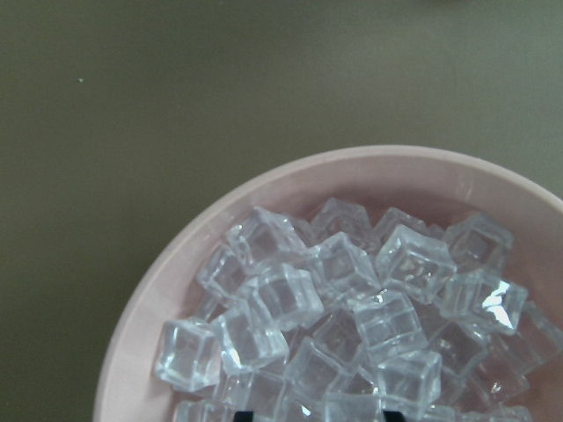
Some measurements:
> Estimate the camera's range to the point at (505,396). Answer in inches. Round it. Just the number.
7
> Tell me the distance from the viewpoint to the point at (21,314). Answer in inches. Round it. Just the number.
9
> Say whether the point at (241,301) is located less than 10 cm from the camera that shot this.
no
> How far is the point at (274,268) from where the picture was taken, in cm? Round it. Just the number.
16
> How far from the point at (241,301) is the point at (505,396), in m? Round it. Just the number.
0.13
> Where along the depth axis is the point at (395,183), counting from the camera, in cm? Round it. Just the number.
17
